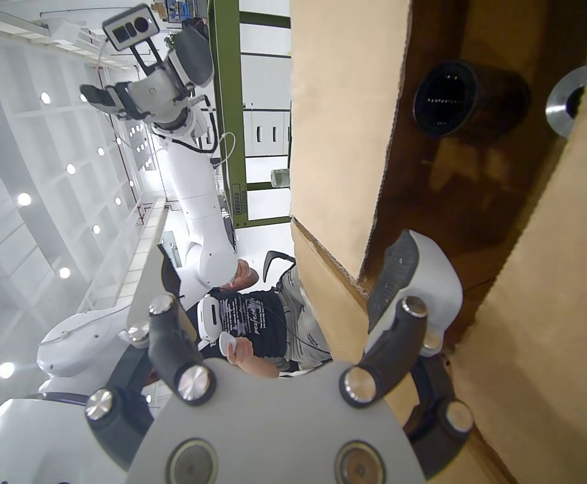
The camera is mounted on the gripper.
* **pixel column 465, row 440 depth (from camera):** 49 millimeters.
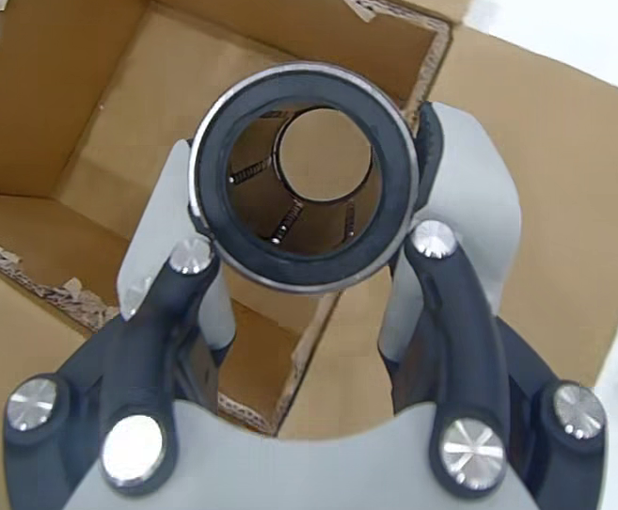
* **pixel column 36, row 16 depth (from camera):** 305 millimeters.
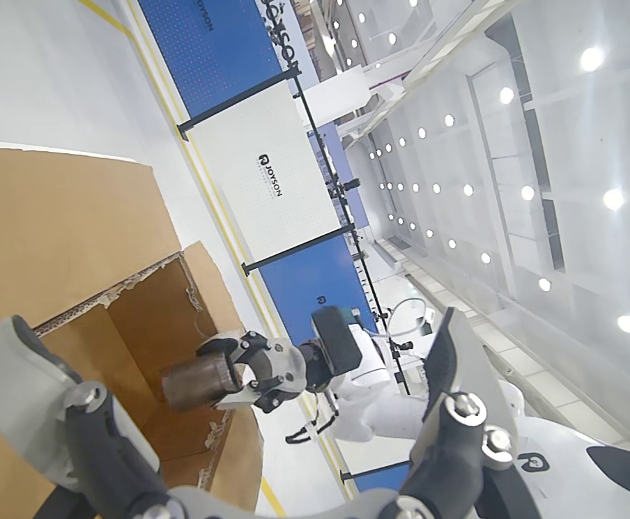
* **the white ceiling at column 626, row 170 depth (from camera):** 4341 millimeters.
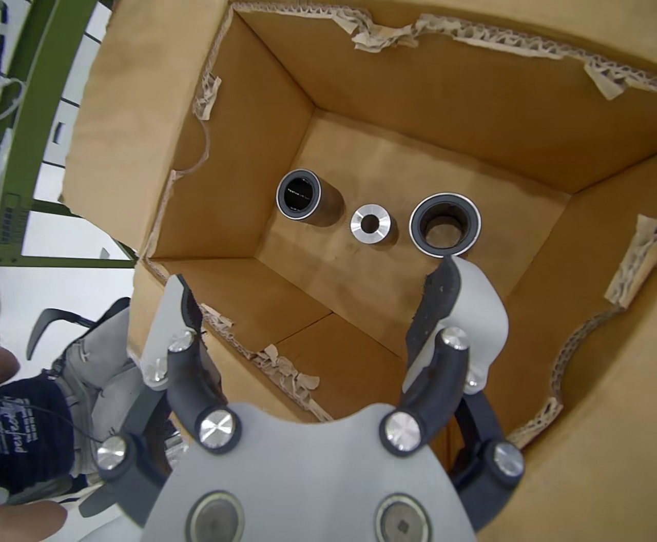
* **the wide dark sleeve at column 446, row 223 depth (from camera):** 241 millimeters.
